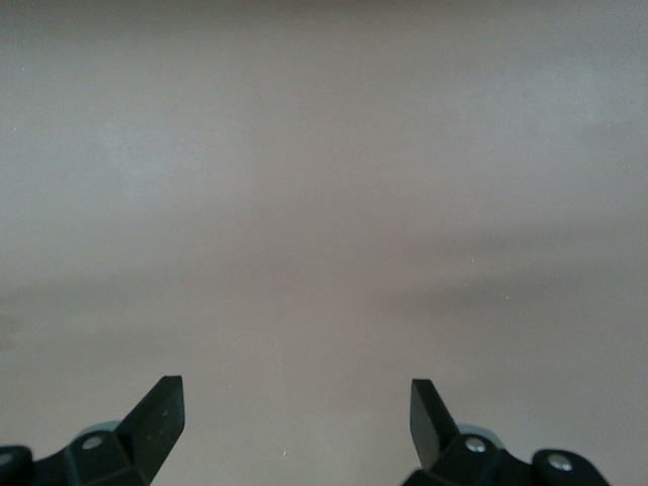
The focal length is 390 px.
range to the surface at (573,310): 59 centimetres
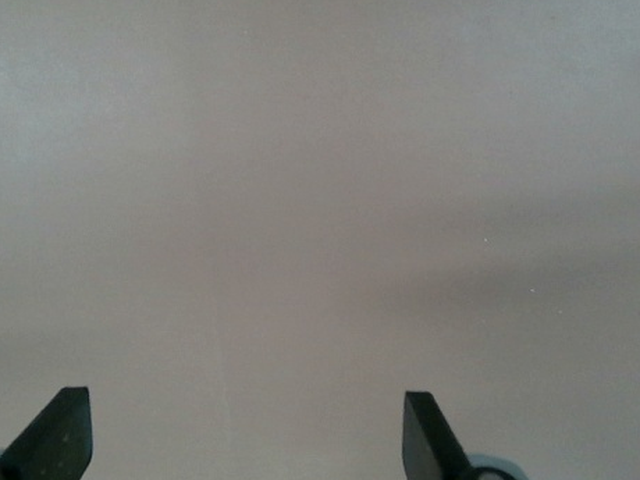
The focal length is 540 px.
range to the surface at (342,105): 55 centimetres
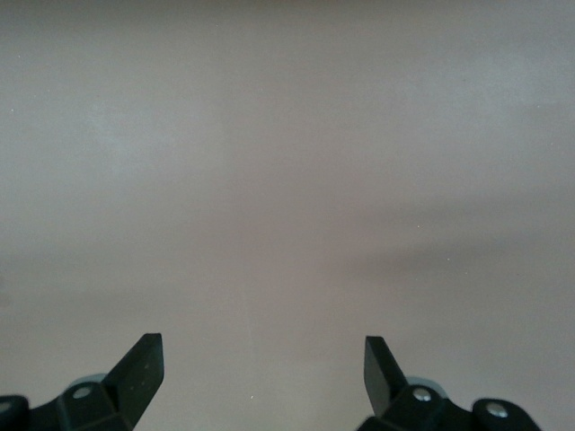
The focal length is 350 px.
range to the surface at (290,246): 58 centimetres
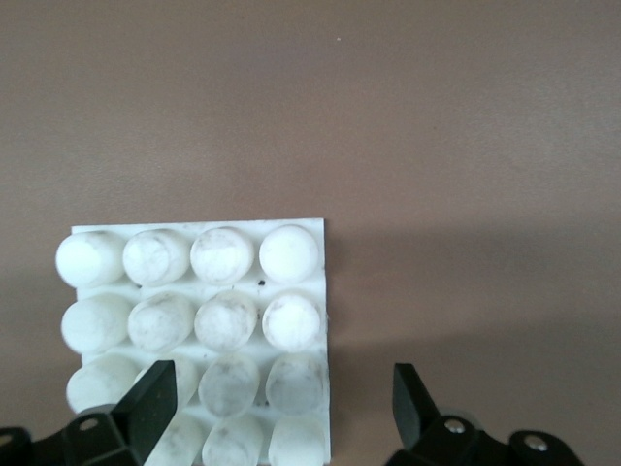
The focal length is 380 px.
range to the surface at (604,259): 19 centimetres
